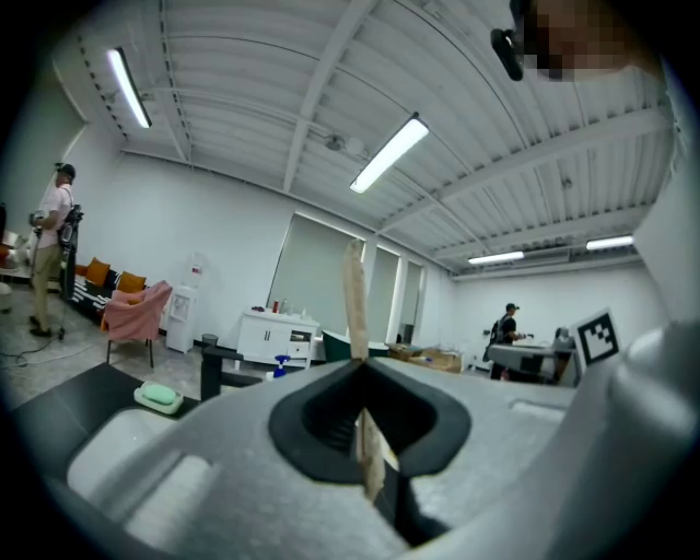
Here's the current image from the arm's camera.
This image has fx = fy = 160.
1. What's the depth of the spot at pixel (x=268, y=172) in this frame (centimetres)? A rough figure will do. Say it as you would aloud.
Two hundred nineteen centimetres
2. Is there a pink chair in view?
Yes, there's a pink chair on the left side of the room.
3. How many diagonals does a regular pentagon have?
A regular pentagon has five diagonals.
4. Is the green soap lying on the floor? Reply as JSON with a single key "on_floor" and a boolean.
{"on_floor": false}
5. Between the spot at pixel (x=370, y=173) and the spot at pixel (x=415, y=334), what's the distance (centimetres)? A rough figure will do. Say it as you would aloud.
Three hundred sixty centimetres
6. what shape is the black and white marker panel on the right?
Roughly square
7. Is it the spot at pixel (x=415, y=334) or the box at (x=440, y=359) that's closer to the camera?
The box at (x=440, y=359)
